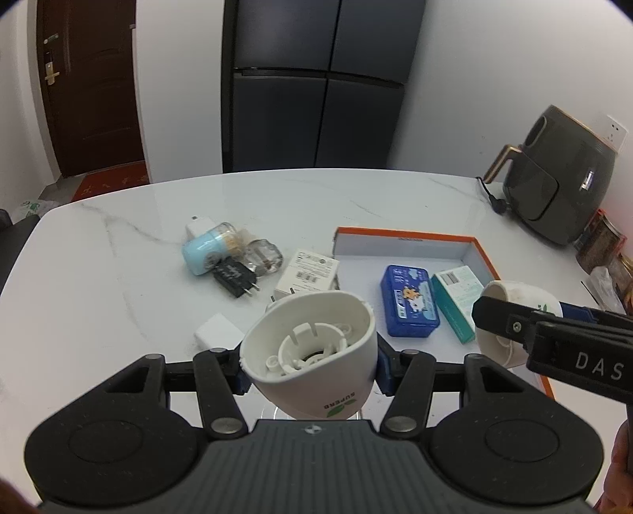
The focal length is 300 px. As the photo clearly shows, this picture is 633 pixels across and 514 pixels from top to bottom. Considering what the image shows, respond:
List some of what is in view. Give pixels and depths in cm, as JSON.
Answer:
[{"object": "matching shell", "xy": [313, 348], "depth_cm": 12.1}, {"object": "blue tin", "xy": [408, 301], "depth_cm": 33.1}]

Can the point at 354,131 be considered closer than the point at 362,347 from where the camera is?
No

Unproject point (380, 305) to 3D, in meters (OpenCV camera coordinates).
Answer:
(0.081, 0.042, 0.362)

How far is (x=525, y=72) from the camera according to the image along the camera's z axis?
24.73 inches

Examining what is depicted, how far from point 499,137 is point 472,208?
538mm

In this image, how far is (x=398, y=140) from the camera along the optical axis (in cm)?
142.8

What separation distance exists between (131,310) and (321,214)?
1.052ft

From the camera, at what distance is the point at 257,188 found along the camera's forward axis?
1.677ft

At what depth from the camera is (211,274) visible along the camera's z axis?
14.31 inches

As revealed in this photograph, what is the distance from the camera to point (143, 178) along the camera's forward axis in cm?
171.0

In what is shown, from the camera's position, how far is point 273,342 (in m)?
0.12

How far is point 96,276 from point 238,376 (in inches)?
14.28

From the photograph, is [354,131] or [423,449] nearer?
[423,449]

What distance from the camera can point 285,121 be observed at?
46.66 inches

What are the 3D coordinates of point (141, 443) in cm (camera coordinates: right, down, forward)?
(-3.8, 3.7, 4.8)

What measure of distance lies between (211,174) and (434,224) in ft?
3.53

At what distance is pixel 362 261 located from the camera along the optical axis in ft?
1.35

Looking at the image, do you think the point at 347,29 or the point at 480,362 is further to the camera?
the point at 347,29
